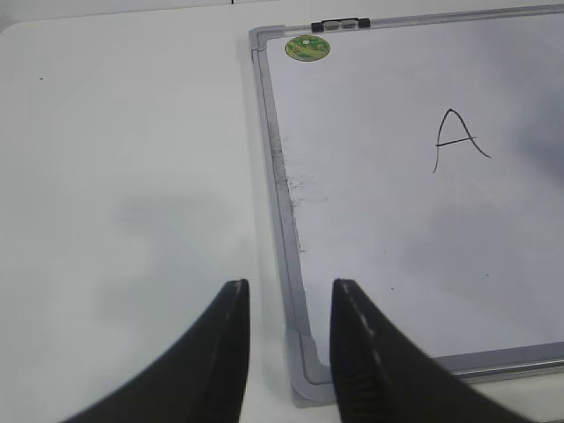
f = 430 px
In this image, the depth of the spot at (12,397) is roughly 11.5 inches.
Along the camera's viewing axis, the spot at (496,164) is 16.2 inches out.
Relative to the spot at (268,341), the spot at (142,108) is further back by 6.4 inches.
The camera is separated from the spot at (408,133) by 17.3 inches.
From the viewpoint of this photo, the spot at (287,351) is 12.0 inches away.
